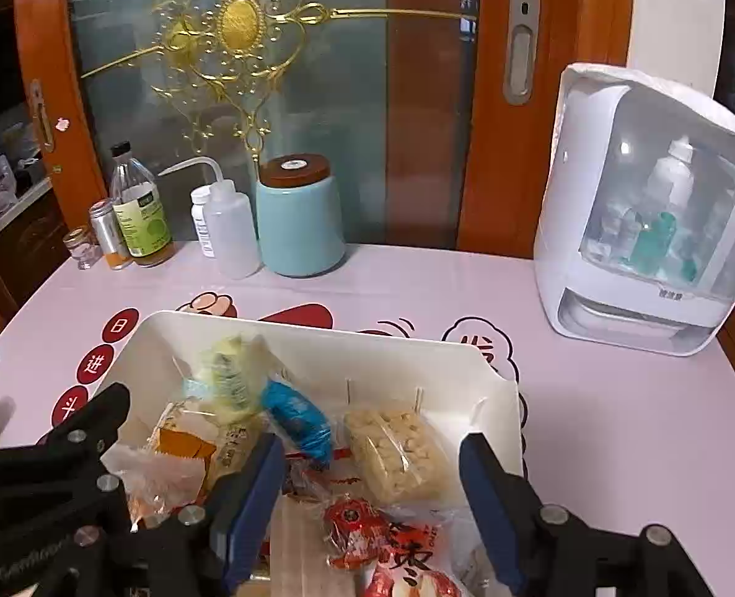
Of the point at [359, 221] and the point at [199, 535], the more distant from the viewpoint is the point at [359, 221].
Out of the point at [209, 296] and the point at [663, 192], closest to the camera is the point at [663, 192].
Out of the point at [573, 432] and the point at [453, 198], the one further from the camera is the point at [453, 198].
